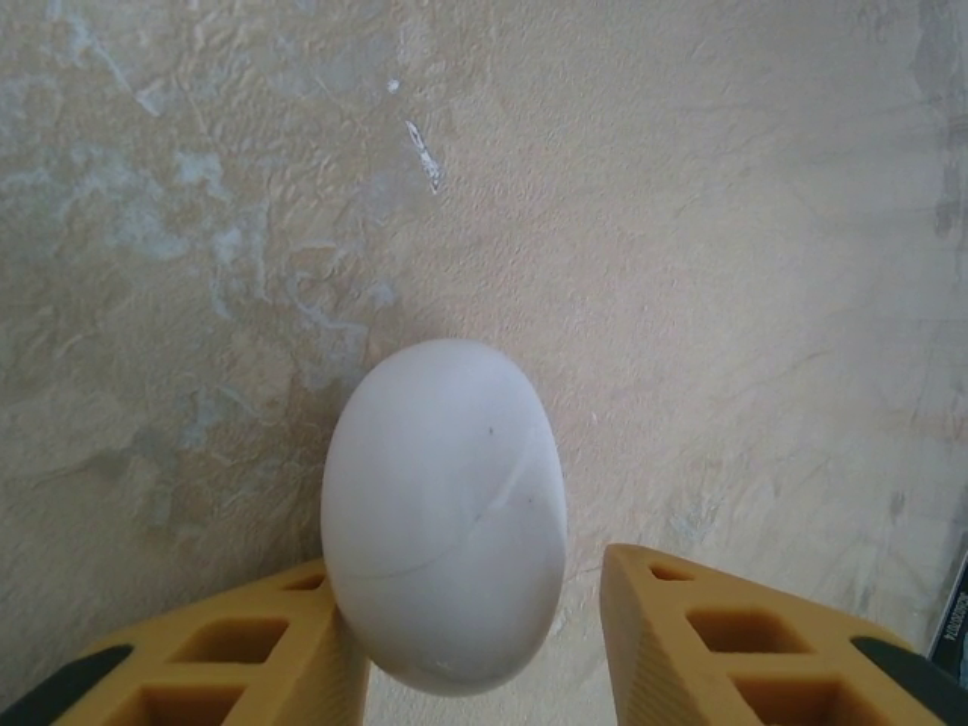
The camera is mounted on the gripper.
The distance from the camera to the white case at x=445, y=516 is 6.7cm.
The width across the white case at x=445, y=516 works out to 3.2cm.
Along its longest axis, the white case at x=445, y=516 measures 4.5cm.
